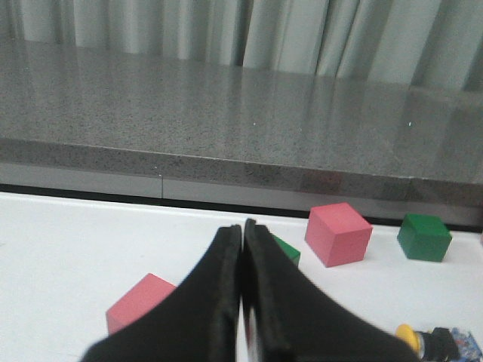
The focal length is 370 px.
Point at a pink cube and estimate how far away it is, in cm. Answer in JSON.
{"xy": [337, 234], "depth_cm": 47.7}
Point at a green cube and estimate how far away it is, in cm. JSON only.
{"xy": [423, 237], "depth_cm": 51.5}
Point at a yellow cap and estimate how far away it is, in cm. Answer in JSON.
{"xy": [404, 332], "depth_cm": 39.0}
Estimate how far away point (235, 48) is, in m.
1.115
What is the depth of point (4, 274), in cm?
44.0
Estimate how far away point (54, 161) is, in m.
0.554
